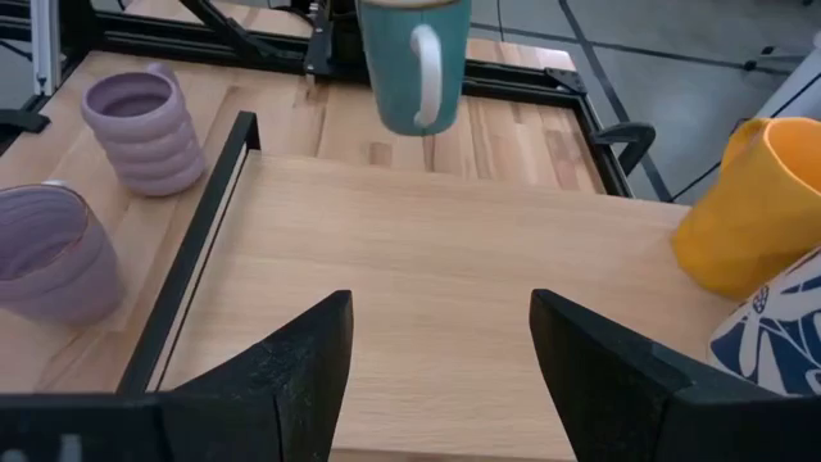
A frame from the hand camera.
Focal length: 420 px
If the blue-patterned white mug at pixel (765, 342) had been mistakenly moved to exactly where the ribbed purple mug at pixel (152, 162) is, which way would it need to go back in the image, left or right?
right

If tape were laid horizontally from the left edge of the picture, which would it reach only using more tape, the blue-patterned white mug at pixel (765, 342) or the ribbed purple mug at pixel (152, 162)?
the blue-patterned white mug

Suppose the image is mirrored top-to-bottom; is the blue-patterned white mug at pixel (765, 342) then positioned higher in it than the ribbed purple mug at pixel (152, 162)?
yes

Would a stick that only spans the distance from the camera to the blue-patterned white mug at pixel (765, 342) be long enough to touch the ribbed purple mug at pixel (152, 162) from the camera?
no

